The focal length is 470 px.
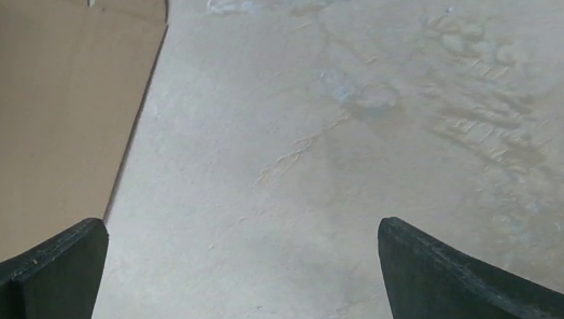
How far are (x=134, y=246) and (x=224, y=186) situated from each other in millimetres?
65

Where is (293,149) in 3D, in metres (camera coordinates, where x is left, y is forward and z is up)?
(-0.006, 0.264, 0.006)

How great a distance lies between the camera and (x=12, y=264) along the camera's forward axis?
0.098 metres

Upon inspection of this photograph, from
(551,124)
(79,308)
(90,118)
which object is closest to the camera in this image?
(79,308)

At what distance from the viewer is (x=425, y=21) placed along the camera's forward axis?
260mm

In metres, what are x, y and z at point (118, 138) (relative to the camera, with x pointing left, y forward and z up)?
(0.097, 0.272, 0.012)

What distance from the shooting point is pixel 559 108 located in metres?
0.254

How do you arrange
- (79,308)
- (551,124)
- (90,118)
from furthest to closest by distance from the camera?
1. (90,118)
2. (551,124)
3. (79,308)

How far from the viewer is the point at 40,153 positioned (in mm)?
276

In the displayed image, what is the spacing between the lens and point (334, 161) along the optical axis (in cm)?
26.2

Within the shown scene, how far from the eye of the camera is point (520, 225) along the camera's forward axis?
25.4 centimetres

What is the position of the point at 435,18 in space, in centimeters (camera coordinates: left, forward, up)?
(-8.2, 26.0, 7.5)

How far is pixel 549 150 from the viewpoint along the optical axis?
25.4 cm

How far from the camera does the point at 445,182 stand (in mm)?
257

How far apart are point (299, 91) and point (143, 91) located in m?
0.091

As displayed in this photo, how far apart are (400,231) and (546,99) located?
16.7 cm

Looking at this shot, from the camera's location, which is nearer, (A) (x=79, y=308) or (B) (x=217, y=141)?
(A) (x=79, y=308)

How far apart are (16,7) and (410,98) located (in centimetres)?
24.2

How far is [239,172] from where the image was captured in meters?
0.266

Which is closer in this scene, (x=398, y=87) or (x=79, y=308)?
(x=79, y=308)

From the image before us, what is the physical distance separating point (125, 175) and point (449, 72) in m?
0.191

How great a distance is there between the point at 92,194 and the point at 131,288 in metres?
0.061
